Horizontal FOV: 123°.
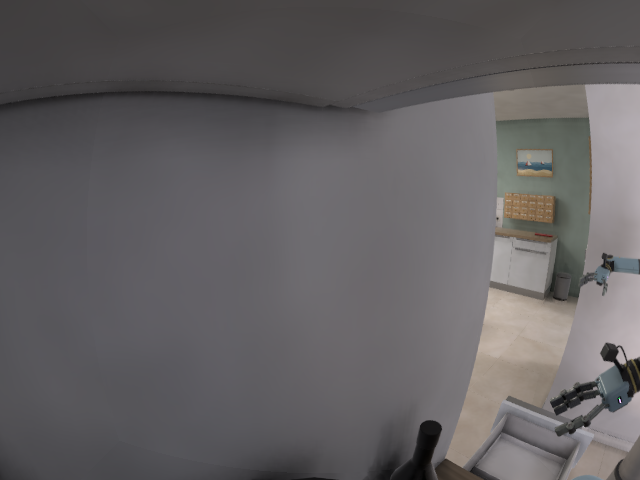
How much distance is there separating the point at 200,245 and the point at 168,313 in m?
0.047

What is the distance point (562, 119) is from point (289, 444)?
5087 millimetres

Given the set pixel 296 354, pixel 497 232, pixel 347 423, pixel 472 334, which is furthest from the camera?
pixel 497 232

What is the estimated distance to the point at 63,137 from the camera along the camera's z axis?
0.112m

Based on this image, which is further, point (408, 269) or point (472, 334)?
point (472, 334)

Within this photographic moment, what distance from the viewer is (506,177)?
4.130m

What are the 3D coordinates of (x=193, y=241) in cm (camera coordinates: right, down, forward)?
(-7.6, 0.1, 16.7)

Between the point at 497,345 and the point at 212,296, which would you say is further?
the point at 497,345

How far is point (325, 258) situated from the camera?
227mm

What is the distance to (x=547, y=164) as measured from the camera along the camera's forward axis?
3.499 meters

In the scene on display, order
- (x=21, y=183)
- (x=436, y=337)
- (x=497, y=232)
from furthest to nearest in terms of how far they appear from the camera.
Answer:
(x=497, y=232)
(x=436, y=337)
(x=21, y=183)

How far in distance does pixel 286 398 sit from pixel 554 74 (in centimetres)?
28.7

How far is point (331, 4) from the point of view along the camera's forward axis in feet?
0.241

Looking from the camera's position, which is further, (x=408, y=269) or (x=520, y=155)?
(x=520, y=155)

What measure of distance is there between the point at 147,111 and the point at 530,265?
4.542 m

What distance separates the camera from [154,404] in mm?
159

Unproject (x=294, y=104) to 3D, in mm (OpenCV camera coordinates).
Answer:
(-18, -95, 192)

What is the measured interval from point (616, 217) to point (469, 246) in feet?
5.027

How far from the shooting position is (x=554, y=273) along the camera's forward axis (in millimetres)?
3588

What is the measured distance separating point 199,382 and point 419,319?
0.242 meters

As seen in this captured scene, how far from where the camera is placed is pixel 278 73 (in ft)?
0.441

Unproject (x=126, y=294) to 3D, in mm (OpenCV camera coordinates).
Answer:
(-112, 32, 146)

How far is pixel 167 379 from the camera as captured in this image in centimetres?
16.4
